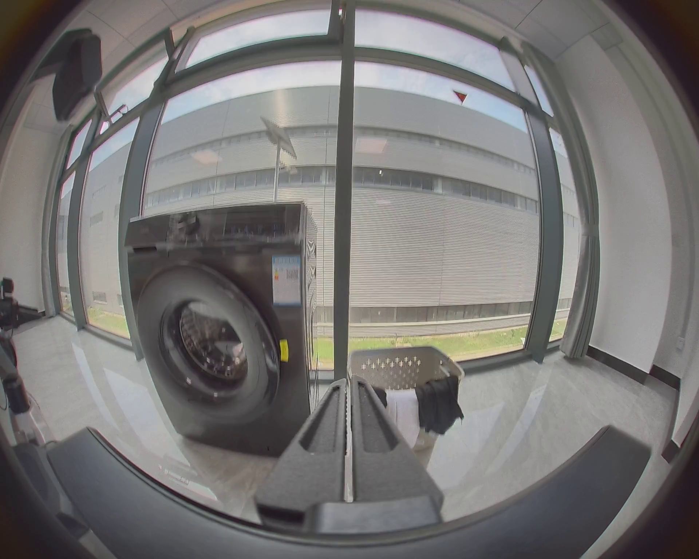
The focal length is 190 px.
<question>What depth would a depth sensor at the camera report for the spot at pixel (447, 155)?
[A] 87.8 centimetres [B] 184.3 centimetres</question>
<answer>A</answer>
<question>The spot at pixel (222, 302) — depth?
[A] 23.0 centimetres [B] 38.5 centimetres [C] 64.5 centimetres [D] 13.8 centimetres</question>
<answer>B</answer>
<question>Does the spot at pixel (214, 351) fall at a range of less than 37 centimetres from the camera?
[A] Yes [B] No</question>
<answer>B</answer>
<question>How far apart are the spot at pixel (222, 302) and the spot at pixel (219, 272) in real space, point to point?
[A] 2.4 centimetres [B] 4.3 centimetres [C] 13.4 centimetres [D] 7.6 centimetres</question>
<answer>D</answer>
